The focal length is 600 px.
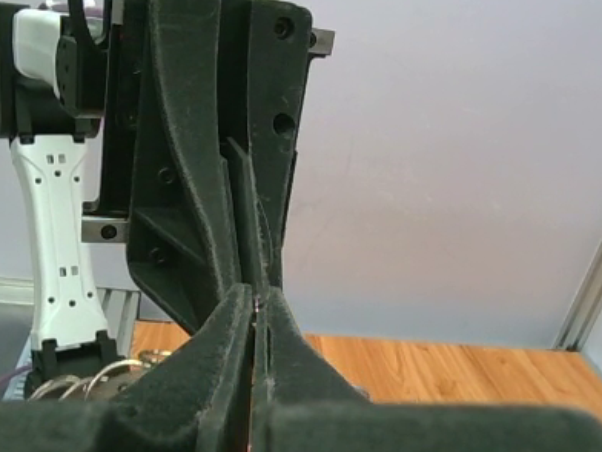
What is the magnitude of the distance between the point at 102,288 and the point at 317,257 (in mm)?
325

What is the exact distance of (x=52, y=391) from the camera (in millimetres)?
508

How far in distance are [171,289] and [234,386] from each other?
4.78 inches

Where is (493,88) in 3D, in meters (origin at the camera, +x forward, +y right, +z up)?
(0.827, 0.265, 0.189)

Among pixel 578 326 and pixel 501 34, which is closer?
pixel 501 34

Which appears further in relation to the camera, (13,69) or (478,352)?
(478,352)

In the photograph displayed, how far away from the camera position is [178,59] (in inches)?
7.24

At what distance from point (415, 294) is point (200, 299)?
80.9cm

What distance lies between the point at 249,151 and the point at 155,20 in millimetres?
49

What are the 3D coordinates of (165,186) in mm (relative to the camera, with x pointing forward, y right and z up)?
(207, -48, 14)

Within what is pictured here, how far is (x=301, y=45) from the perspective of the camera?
19.9 centimetres

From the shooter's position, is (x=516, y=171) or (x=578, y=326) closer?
(x=516, y=171)

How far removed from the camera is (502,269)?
96.5cm

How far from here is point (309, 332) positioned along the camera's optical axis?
3.169 feet

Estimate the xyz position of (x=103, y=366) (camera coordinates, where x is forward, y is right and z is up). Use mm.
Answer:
(538, -180, -128)

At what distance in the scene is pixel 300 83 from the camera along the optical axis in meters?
0.20

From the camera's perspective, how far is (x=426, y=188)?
2.892 feet

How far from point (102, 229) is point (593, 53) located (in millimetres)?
802

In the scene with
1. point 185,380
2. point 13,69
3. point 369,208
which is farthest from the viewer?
point 369,208

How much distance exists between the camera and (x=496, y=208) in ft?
3.00

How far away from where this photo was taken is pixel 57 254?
0.53 metres

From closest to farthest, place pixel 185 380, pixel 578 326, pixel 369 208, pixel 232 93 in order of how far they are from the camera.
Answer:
1. pixel 185 380
2. pixel 232 93
3. pixel 369 208
4. pixel 578 326
